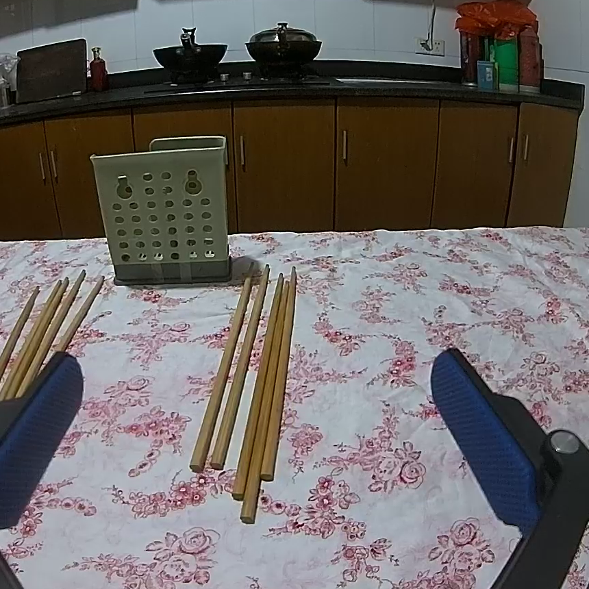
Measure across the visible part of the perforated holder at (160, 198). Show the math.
True size ≈ 12.7 cm
Edges: (101, 212), (226, 208)
Size in pixels = √((226 - 101)² + (212 - 208)²) = 125 px
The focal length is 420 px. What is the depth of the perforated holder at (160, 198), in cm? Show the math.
Distance from the camera = focal length × true size / size in pixels = 420 × 12.7 / 125 = 42.7 cm
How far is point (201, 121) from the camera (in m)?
1.471
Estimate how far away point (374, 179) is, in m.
1.557
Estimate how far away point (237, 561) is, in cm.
16.6
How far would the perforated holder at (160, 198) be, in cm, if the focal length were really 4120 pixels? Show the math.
Distance from the camera = focal length × true size / size in pixels = 4120 × 12.7 / 125 = 418.6 cm
